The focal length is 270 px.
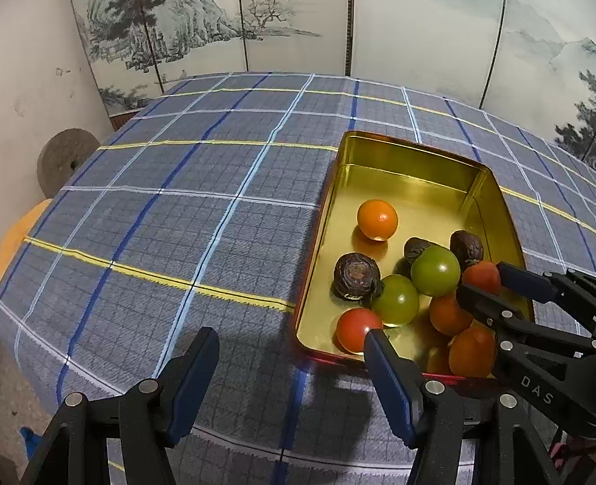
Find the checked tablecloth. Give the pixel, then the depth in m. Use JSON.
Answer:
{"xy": [165, 208], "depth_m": 0.275}

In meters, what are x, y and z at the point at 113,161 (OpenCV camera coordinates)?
(-0.297, -0.137, 0.352)

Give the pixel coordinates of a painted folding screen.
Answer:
(421, 27)

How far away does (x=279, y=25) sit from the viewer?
78.8 centimetres

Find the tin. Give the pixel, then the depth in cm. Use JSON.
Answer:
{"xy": [417, 160], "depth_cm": 27.7}

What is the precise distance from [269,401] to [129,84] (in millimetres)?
1652

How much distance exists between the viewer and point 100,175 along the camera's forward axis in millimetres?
331

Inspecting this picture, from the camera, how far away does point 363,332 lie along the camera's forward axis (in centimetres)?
16.4

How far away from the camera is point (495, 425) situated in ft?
0.165

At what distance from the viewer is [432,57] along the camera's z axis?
2.171 feet

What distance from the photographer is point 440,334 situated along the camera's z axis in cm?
18.4

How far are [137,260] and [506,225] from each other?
357 mm

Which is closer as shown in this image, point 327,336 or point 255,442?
point 255,442

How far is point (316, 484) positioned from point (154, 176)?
36.6cm

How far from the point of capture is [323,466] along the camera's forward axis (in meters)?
0.129

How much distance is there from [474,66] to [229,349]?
1.036 metres

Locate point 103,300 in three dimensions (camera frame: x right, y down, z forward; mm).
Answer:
(-183, 52, 204)

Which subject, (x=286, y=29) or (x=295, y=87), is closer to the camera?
(x=295, y=87)

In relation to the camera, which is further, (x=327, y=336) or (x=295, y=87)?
(x=295, y=87)

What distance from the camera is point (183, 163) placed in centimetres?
32.8
